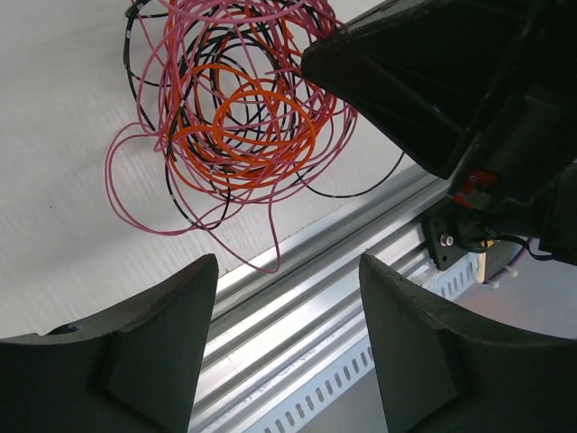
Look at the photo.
* **nearest pick (the spot at (479, 236), the spot at (485, 191)):** The spot at (485, 191)
* **nearest pick (the spot at (107, 347), the spot at (501, 40)):** The spot at (107, 347)
* **nearest pick (the spot at (331, 244), the spot at (39, 328)):** The spot at (39, 328)
* **sensor-to-spot at (408, 109) distance:** 12.5 centimeters
